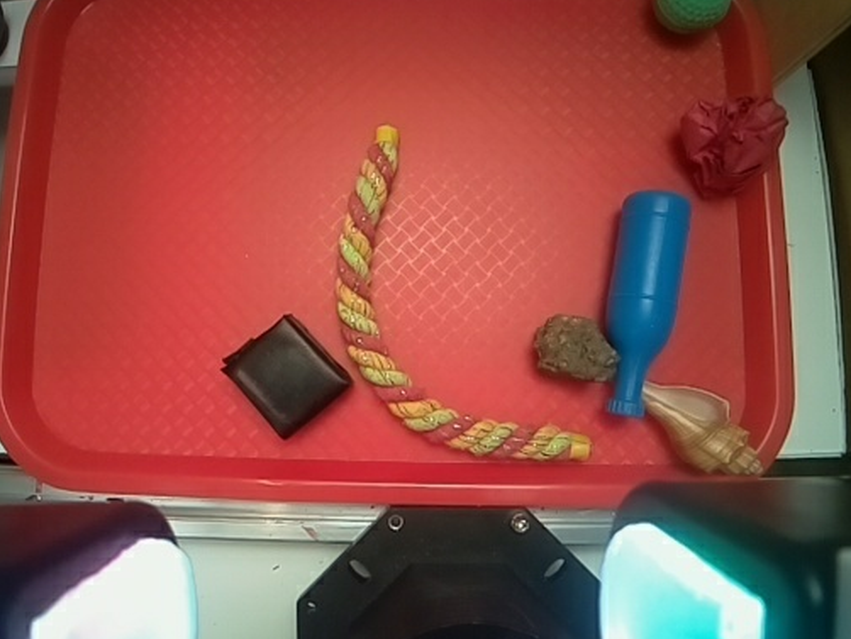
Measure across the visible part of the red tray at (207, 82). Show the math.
Physical span: about 41.7 cm
Opposite edges: (1, 212), (783, 226)
Apparent span = sqrt((783 - 1)^2 + (226 - 212)^2) = 782 px
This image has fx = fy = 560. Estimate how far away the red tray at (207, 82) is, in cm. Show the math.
Depth = focal length * physical span / apparent span = 560 * 41.7 / 782 = 29.9 cm
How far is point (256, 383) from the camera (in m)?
0.28
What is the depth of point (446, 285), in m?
0.29
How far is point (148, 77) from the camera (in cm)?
31.2
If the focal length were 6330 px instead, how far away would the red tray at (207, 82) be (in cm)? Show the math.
Depth = focal length * physical span / apparent span = 6330 * 41.7 / 782 = 337.5 cm
